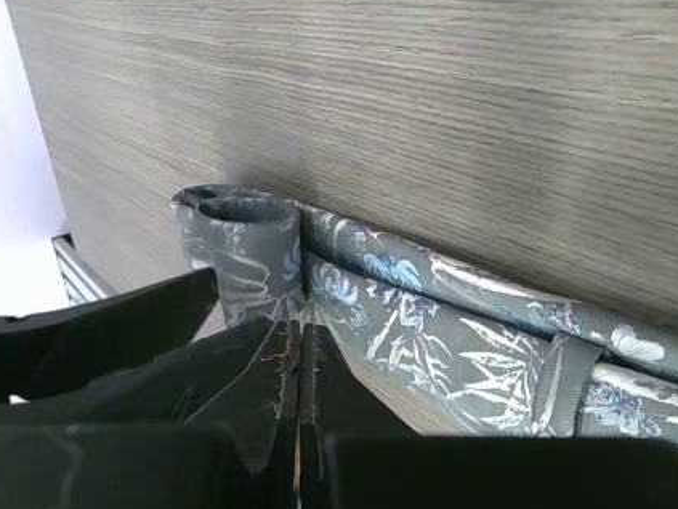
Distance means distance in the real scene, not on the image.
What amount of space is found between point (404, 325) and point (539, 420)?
5.5cm

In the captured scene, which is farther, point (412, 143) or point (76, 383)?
point (76, 383)

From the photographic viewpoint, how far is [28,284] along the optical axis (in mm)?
671

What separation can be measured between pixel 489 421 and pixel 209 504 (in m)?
0.159

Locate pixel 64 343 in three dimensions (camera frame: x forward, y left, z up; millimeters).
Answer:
(229, 102, -33)

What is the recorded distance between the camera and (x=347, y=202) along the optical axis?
0.754 feet

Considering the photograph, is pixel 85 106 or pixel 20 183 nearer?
pixel 85 106

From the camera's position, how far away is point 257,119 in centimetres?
25.8

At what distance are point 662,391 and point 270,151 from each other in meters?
0.172

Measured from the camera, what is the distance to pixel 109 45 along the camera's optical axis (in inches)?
14.01

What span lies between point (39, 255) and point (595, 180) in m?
0.646

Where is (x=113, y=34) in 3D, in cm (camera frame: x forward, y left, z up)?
(34.8, 12.7, 12.4)

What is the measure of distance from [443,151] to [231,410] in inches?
4.65

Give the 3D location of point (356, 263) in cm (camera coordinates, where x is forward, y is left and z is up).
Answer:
(22.6, -0.6, -0.3)

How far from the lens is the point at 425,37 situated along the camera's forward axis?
0.572 feet

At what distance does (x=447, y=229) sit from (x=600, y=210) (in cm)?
5.2

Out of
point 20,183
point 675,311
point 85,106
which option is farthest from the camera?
point 20,183

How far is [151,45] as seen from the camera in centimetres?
31.4

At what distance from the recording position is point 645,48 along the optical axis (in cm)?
13.0

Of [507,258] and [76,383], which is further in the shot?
[76,383]

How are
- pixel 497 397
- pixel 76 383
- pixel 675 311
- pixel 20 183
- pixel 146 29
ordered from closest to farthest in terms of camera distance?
pixel 675 311, pixel 497 397, pixel 76 383, pixel 146 29, pixel 20 183

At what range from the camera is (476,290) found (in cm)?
18.1

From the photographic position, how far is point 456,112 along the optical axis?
17.5 cm
